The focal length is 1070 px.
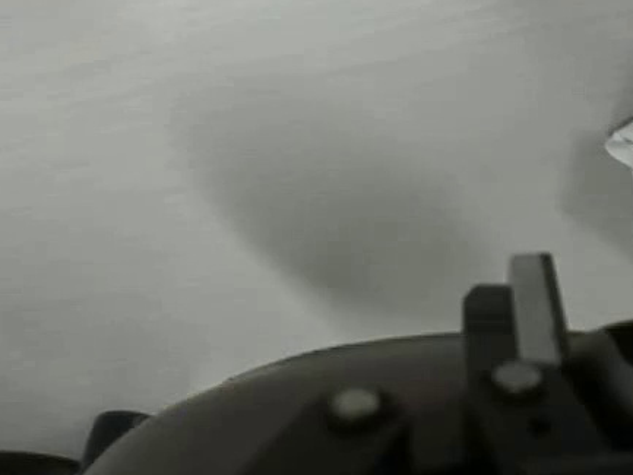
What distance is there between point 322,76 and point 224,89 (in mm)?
51

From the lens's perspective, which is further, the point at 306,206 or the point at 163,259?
the point at 163,259

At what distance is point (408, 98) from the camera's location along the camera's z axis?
506mm

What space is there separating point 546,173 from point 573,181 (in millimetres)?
15

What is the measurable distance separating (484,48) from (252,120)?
0.425 ft

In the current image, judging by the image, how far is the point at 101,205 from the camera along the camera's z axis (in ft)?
2.048

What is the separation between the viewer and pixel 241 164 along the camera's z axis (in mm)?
571

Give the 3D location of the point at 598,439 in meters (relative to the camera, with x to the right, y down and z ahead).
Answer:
(0.030, 0.022, 0.112)

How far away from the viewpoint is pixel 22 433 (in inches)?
36.35

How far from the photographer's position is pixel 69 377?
82.3cm

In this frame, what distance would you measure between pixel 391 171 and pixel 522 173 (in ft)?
0.224

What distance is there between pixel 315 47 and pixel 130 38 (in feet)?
0.282

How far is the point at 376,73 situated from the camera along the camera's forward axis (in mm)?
497

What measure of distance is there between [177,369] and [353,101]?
0.328 metres

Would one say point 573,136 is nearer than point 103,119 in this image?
Yes

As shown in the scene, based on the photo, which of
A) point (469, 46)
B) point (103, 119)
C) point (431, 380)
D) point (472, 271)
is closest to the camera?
point (431, 380)

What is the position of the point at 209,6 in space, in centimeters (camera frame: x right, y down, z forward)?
(-4.6, -10.2, 48.1)

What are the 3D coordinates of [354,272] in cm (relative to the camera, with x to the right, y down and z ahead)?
(2.3, 2.1, 64.0)

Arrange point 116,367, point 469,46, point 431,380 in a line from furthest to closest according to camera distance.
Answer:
point 116,367, point 469,46, point 431,380

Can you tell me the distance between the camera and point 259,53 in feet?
1.640

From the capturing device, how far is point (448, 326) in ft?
2.212

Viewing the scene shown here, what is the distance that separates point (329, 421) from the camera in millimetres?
118

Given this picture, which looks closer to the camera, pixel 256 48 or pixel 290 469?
pixel 290 469
